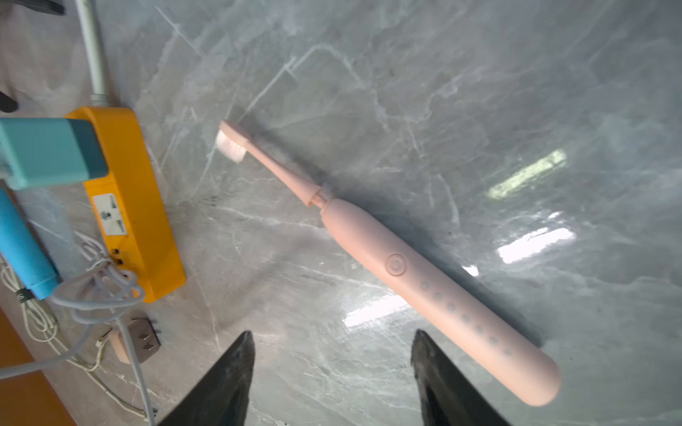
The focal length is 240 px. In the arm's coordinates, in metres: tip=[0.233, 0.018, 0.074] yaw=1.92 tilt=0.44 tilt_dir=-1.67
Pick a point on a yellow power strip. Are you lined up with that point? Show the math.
Yellow power strip: at (129, 206)
Going straight down, the gripper lands at: (375, 265)
Offset right in the image ~ -0.198 m
Offset up in the image ~ 0.020 m
Image right, in the arm's axes = (cos(yaw), sin(yaw)) = (cos(1.92), sin(1.92)) = (-0.342, 0.940)
Image up, in the arm's axes = (-sin(yaw), cos(yaw)) = (-0.940, -0.342)
Move = offset right * image right + offset up * image up = -0.198 * (-0.342, 0.940) + 0.020 * (-0.940, -0.342) = (0.049, -0.193) m
Goal = tip + move = (0.233, 0.018) + (0.049, -0.193) = (0.282, -0.175) m
Distance to move = sqrt(0.049**2 + (-0.193)**2) = 0.199 m
Lined up (within 0.02 m)? 0.199 >= 0.02, so no
